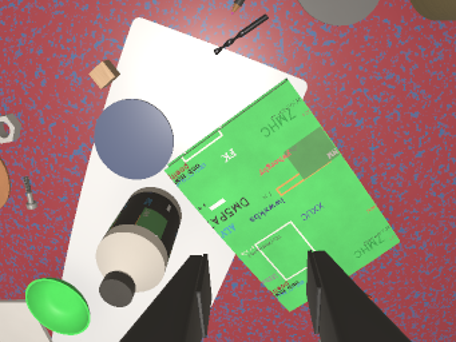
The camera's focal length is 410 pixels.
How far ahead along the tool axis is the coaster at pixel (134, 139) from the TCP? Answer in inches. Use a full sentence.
Looking down the gripper's axis, the fingertips are behind the coaster at pixel (134, 139) by 13.1 in.
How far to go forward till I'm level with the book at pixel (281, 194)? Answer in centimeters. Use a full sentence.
In the pointing direction, the distance still to close between the jaws and the book at pixel (281, 194) is 31.9 cm.
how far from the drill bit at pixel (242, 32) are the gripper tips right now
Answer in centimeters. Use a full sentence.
The distance from the fingertips to the drill bit at pixel (242, 32) is 34.0 cm.
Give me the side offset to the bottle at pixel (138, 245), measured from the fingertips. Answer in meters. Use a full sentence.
To be in line with the bottle at pixel (138, 245), the fingertips should slide 0.103 m left.
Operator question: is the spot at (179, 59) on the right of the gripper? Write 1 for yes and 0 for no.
0
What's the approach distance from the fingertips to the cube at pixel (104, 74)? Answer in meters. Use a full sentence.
Along the tool axis, the cube at pixel (104, 74) sits beyond the tool tip by 0.316 m.
